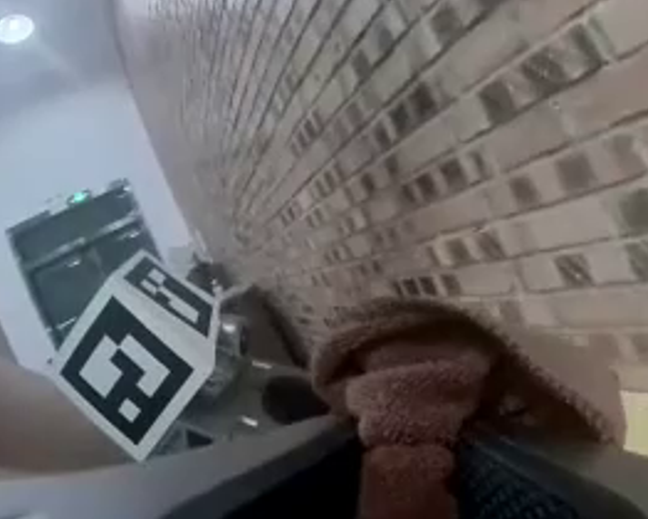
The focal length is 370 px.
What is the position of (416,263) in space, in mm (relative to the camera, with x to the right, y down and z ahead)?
(179, 8, 713)

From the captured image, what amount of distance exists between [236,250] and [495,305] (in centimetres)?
215.0

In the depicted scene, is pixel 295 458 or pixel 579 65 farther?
pixel 579 65

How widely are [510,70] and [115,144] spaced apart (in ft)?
19.961

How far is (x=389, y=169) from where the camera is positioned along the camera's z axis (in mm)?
649

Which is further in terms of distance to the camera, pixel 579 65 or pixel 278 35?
pixel 278 35

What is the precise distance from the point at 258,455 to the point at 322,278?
1158 mm

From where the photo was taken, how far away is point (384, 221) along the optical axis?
2.439 ft

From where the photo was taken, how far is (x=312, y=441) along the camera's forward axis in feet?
0.296

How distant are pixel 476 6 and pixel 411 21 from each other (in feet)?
0.372

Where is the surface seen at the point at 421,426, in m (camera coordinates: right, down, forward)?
(0.023, 0.042, 0.087)

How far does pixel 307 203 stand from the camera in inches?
41.64

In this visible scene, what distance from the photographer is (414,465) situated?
0.089 meters

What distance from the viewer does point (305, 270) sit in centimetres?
137.0

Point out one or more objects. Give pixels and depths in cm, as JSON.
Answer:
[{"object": "brown cloth", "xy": [463, 369], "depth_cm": 8.7}]

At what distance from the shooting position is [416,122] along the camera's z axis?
533 mm

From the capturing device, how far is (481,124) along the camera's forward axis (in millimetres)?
430
